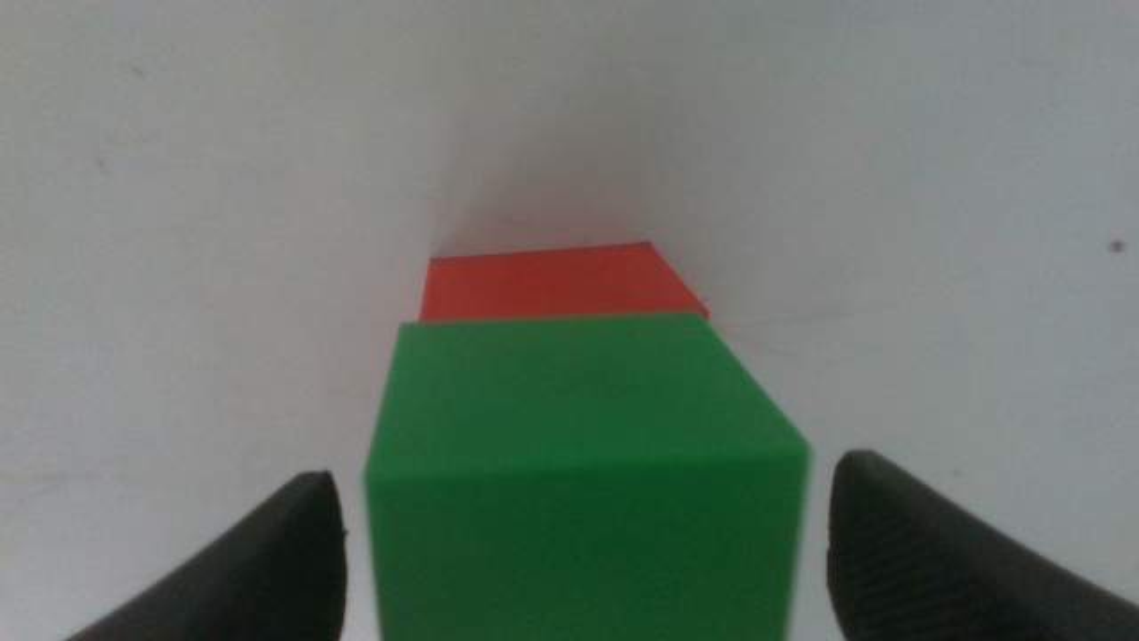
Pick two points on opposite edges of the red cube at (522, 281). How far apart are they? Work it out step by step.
Physical size ≈ 5.0 cm
Edges: (425, 283), (682, 280)
Apparent size = √((682 - 425)² + (283 - 280)²) = 257 px
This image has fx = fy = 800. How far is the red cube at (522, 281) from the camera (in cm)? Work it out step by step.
Distance from the camera = focal length × physical size / apparent size = 800 × 5.0 / 257 = 15.6 cm
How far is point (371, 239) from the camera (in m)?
0.164
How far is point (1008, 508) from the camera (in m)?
0.212
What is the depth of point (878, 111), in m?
0.171
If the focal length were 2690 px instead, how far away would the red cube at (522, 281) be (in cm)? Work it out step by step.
Distance from the camera = focal length × physical size / apparent size = 2690 × 5.0 / 257 = 52.3 cm
